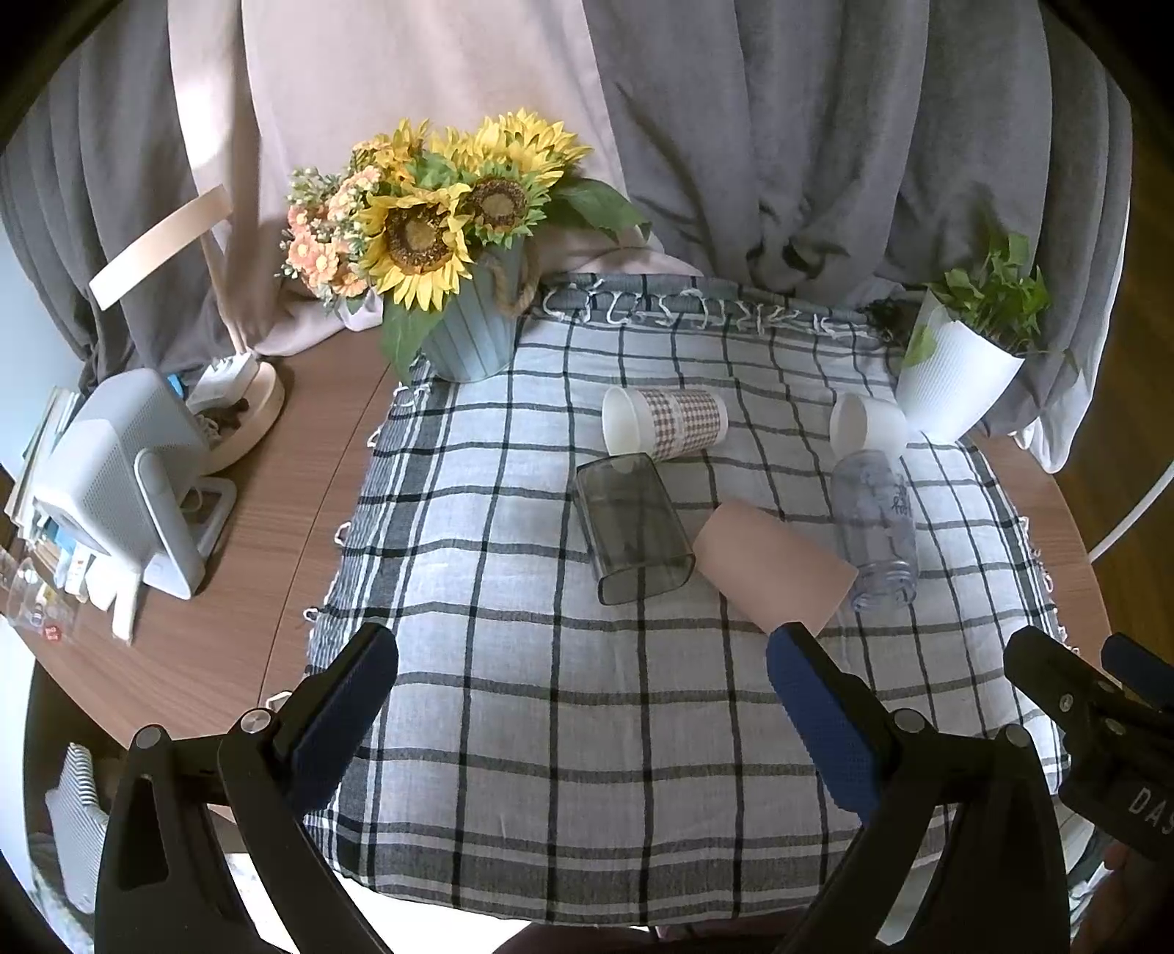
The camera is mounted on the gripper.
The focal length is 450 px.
The houndstooth paper cup @ x=658, y=422 has a width of 5.7 centimeters.
Between the cloth @ x=569, y=759 and the white cup @ x=862, y=422, the one that comes first in depth is the cloth.
Judging from the image, the houndstooth paper cup @ x=658, y=422 is about 10.8 centimeters long.
The distance separating the white cup @ x=862, y=422 and the cloth @ x=569, y=759 is roughly 36.4 centimeters.
